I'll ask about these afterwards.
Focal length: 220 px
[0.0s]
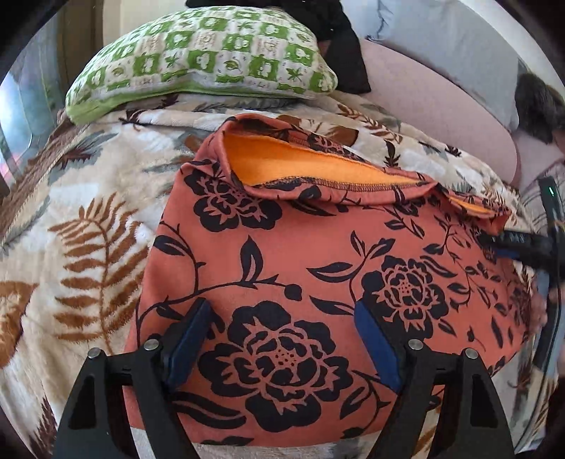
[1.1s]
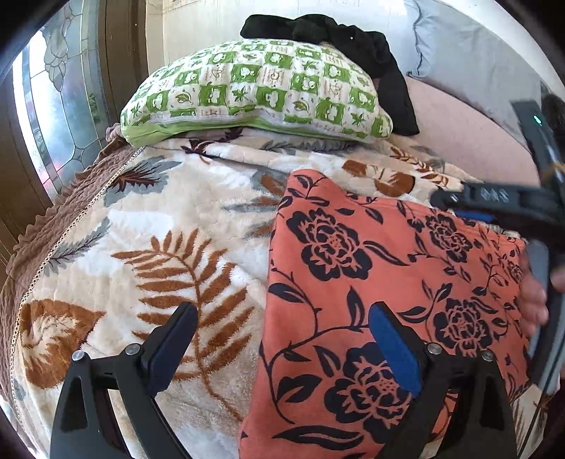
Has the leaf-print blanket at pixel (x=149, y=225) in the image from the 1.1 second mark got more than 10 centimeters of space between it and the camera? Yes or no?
yes
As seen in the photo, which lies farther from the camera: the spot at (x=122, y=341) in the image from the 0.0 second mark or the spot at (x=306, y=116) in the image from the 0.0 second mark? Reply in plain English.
Looks like the spot at (x=306, y=116) in the image from the 0.0 second mark.
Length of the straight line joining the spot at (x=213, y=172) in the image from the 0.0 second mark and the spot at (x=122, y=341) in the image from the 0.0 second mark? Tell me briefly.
roughly 14.6 centimeters
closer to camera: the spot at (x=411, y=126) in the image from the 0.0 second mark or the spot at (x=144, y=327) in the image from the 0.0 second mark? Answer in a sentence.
The spot at (x=144, y=327) in the image from the 0.0 second mark is in front.
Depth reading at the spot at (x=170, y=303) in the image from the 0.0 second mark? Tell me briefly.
Estimated at 10.4 centimeters.
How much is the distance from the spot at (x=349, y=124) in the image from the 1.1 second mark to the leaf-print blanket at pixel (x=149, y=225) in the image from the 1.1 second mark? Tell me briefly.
About 32.8 centimeters, straight-line.
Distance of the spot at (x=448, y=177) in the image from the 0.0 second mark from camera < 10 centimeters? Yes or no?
no
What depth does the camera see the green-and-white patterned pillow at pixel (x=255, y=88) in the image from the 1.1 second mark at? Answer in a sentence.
It's roughly 26.8 centimeters from the lens.
